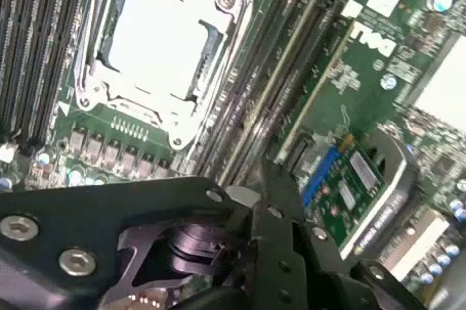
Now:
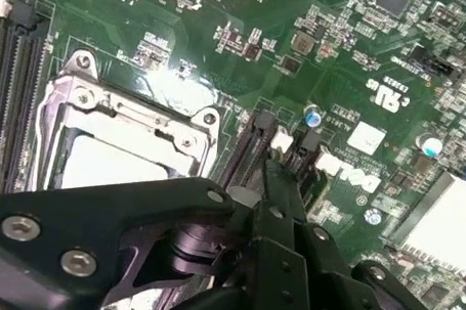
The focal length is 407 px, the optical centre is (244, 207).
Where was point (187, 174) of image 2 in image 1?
[225, 34]
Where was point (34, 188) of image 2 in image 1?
[84, 53]
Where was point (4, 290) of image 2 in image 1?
on the gripper
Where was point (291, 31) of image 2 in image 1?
out of view
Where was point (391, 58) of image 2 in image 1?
out of view
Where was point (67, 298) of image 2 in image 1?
on the gripper
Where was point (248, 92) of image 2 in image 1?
out of view
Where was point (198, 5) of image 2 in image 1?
out of view
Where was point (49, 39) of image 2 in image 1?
out of view
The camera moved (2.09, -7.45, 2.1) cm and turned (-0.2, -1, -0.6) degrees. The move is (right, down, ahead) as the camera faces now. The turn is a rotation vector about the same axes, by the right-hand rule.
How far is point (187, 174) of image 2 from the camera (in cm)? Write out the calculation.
Same point in image 1: (225, 34)
Lens distortion: small
Corrected for the turn = (225, 34) rotated by (0.2, 1, 0.6) degrees = (234, 32)
Parallax in y = 32 - 174 = -142 px
Pixels from centre = 32 - 207 = -175 px
Depth = (focal length * move down - pixels from centre * move ahead) / parallax = (407 * (-7.45) - (-175) * 2.1) / (-142) = (-3032.15 - (-367.5)) / (-142) = -2664.65 / (-142) = 18.8 cm
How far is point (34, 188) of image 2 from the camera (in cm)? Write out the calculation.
Same point in image 1: (84, 53)
Lens distortion: small
Corrected for the turn = (84, 53) rotated by (0.2, 1, 0.6) degrees = (94, 51)
Parallax in y = 51 - 188 = -137 px
Pixels from centre = 51 - 207 = -156 px
Depth = (focal length * move down - pixels from centre * move ahead) / parallax = (407 * (-7.45) - (-156) * 2.1) / (-137) = (-3032.15 - (-327.6)) / (-137) = -2704.55 / (-137) = 19.7 cm
